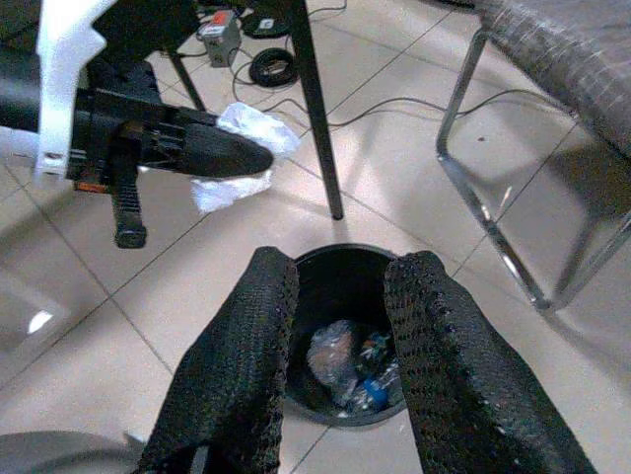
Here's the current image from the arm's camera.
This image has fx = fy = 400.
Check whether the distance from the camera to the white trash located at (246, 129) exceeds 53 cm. No.
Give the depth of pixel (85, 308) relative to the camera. About 87.1 cm.
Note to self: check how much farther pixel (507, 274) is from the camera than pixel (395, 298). About 67.8 cm.
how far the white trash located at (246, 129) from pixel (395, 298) About 16.3 cm.
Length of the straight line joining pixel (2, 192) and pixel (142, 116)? About 122.9 cm.
